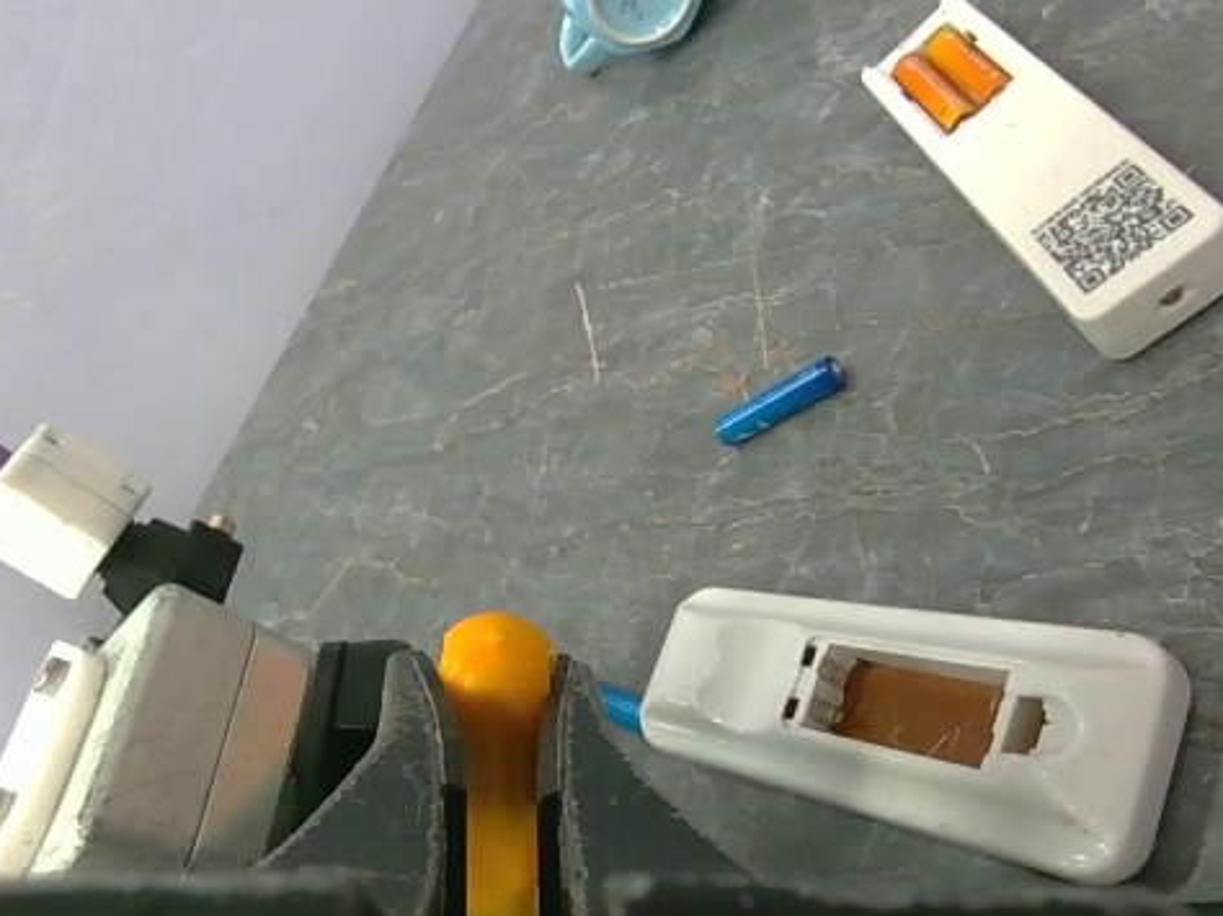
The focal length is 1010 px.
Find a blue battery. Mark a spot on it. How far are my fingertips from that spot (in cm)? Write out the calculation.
Where the fingertips would meet: pixel (506, 682), depth ~ 14.9 cm
Blue battery: pixel (821, 378), depth ~ 29.9 cm
Forward = object depth - fingertip depth = 29.9 - 14.9 = 15.0 cm
Right of the fingertips ~ 9.1 cm
Down from the fingertips ~ -7.2 cm
Straight-line distance = sqrt(forward**2 + right**2 + down**2) = sqrt(15.0**2 + 9.1**2 + (-7.2)**2) = 19.0 cm
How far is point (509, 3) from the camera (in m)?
0.686
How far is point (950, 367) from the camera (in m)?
0.275
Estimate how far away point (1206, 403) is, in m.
0.218
